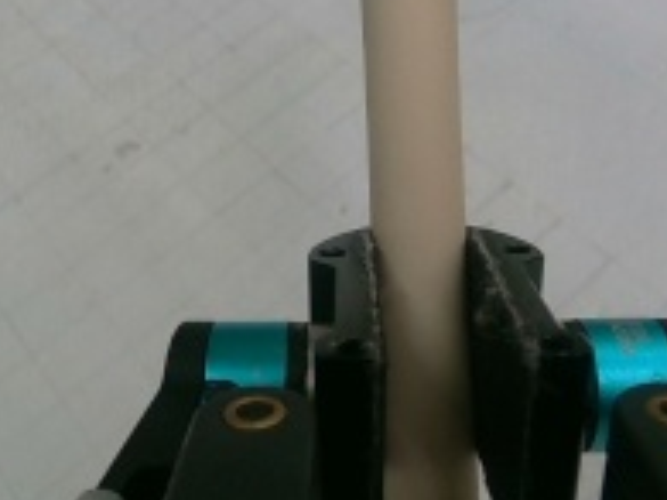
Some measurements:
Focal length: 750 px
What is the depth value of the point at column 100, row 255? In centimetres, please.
23.8 centimetres.
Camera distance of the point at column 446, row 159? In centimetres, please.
10.0 centimetres.
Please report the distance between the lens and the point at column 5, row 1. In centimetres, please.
31.7 centimetres.
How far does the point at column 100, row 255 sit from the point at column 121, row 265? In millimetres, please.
9 millimetres.
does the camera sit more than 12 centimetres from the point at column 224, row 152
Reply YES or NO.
YES.
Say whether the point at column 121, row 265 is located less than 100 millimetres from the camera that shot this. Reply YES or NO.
NO.
